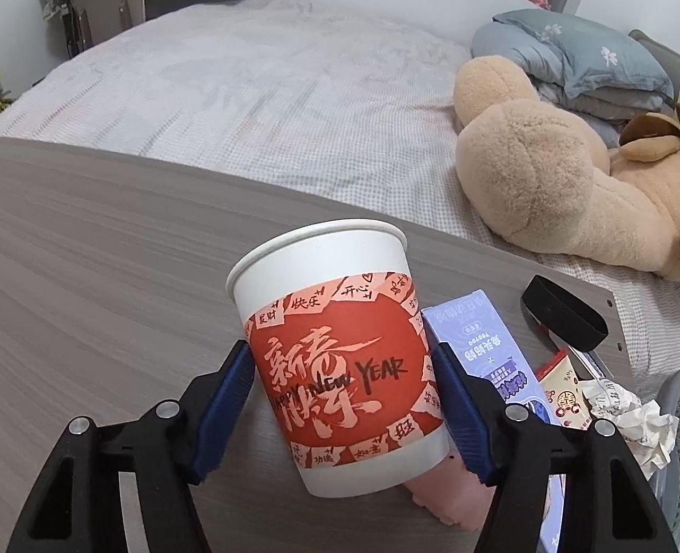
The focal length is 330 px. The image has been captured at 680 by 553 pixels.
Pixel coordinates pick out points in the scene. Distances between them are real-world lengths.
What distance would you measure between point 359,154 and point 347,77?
29.8 cm

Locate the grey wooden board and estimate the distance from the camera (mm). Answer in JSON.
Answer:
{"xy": [77, 253], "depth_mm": 160}

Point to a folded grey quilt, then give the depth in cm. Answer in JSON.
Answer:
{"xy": [581, 57], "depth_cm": 57.9}

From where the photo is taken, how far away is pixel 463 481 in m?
0.108

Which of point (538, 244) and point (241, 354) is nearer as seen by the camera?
point (241, 354)

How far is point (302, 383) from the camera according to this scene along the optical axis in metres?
0.092

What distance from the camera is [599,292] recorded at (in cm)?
23.4

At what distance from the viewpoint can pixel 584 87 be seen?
1.990ft

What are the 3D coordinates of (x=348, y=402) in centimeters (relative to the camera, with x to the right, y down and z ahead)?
(0.2, 3.6, 8.8)

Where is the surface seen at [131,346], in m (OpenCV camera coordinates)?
(-0.108, 0.037, 0.141)

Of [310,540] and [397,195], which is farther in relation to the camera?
[397,195]

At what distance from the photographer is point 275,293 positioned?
9.8 cm

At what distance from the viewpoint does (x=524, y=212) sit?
0.993ft

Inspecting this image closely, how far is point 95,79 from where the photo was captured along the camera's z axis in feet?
1.506

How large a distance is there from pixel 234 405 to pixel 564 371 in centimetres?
18.1

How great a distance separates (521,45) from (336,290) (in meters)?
1.093

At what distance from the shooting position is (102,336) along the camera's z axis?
0.139 m

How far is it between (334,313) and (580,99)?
3.664 feet

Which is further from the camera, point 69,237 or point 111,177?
point 111,177
